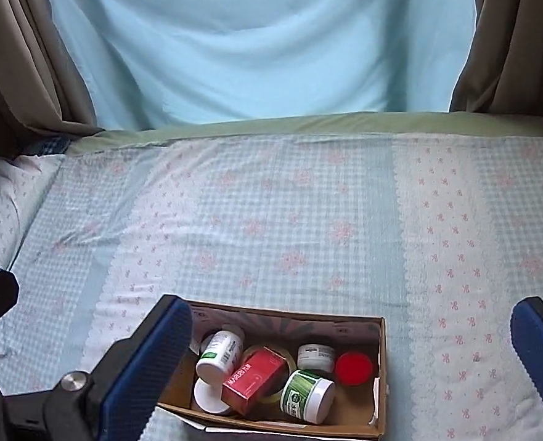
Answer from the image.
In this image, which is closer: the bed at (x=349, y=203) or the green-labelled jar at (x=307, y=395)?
the green-labelled jar
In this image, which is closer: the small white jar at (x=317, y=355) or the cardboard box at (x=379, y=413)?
the cardboard box
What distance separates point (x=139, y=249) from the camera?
784 millimeters
